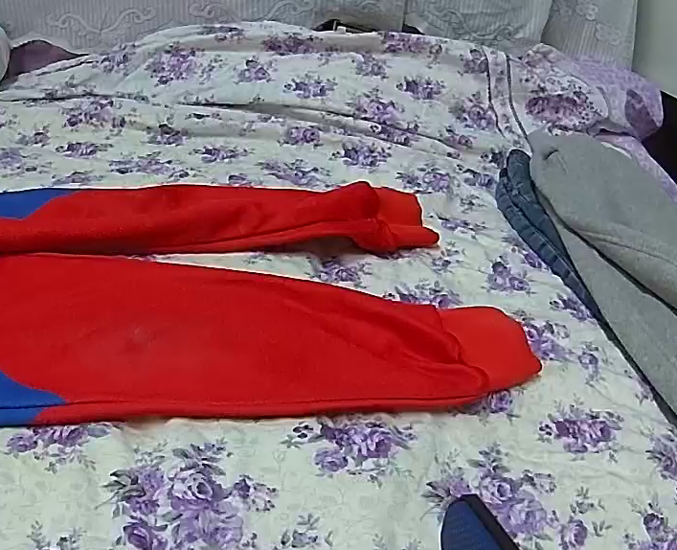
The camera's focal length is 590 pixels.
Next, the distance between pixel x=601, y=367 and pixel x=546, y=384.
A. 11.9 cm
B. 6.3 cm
B
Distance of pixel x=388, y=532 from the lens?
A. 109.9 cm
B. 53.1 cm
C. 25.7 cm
C
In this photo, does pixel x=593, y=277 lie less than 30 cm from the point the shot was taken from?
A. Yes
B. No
B
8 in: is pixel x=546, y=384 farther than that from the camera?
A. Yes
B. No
A
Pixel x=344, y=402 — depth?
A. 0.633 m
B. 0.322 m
B
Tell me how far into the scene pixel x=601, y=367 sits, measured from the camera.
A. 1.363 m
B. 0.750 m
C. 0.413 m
C
